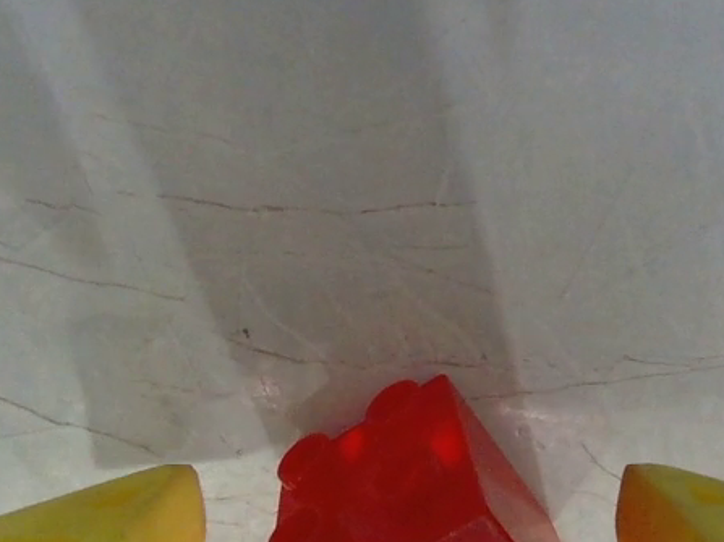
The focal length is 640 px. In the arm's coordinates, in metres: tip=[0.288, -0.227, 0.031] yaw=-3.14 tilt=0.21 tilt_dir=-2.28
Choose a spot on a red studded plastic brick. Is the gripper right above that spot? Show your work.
Red studded plastic brick: at (413, 539)
Where the gripper would land: (409, 499)
Gap right in the picture ≈ -0.002 m
Gap up in the picture ≈ 0.008 m (as if seen from straight overhead; perspective puts the point's pixel below the landing spot)
Picture right, in the arm's axes = (cos(yaw), sin(yaw)) = (cos(-3.14), sin(-3.14)) = (-1.000, -0.002)
Picture up, in the arm's axes = (-sin(yaw), cos(yaw)) = (0.002, -1.000)
Move = gap right × picture right + gap up × picture up = -0.002 × (-1.000, -0.002) + 0.008 × (0.002, -1.000) = (0.002, -0.008) m
New position = tip + move = (0.288, -0.227) + (0.002, -0.008) = (0.290, -0.235) m
Length of the move = √(0.002² + (-0.008)²) = 0.008 m
Lined up (within 0.02 m)? 0.008 < 0.02, so yes
